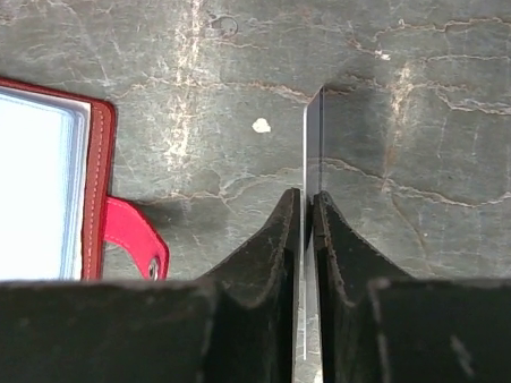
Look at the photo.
How much reach is still needed along the approach axis to get level with the credit card @ 314,136, in centimetres? Roughly is fine. Write numbers in words.
four centimetres

